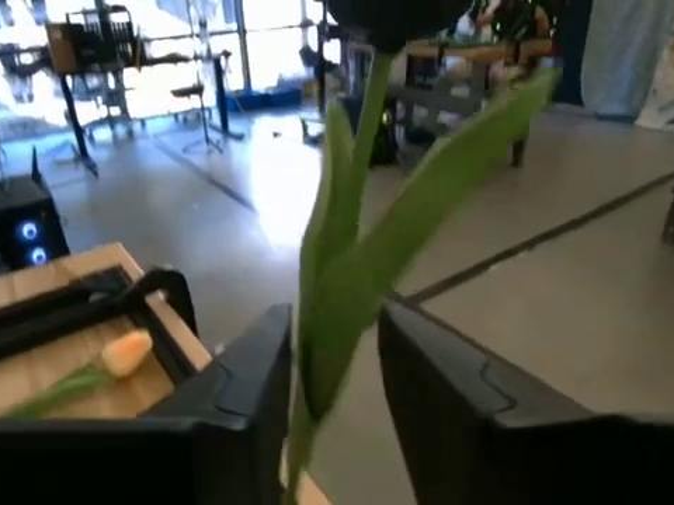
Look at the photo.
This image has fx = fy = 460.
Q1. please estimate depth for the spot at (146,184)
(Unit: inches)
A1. I'd say 128.3 inches.

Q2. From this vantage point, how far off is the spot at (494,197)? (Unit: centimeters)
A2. I'd estimate 289.4 centimeters.

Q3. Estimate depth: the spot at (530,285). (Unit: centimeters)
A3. That's 203.1 centimeters.

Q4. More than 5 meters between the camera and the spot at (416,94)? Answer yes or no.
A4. No

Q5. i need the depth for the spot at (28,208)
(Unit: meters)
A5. It's about 1.748 meters away.

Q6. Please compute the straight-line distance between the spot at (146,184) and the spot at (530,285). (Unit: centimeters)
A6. Best guess: 262.7 centimeters.

